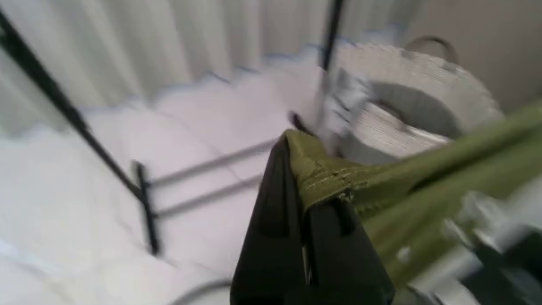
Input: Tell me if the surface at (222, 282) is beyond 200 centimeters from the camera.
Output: Nope
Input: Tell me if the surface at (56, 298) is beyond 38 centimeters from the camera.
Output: Yep
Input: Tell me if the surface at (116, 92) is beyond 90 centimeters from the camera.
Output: Yep
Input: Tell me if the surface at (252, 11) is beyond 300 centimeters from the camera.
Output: Nope
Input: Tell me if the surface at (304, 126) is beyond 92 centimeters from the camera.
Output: Yep
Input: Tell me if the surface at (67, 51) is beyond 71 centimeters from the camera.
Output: Yep
